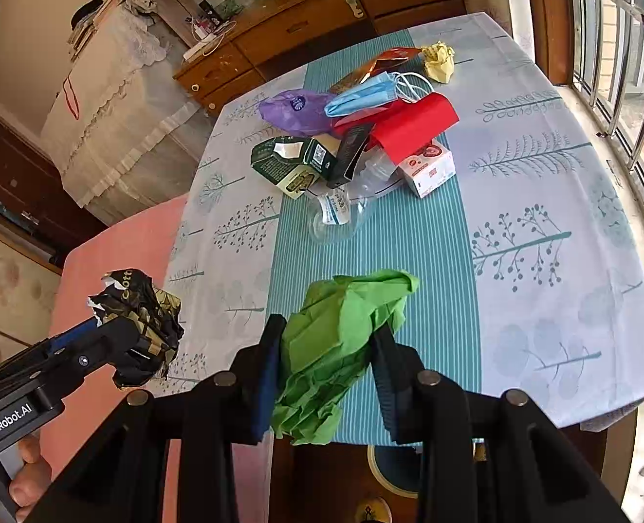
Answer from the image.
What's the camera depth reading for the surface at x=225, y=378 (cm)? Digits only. 7.7
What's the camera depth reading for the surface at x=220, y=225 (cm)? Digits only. 44.7
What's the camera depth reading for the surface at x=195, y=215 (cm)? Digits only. 49.9
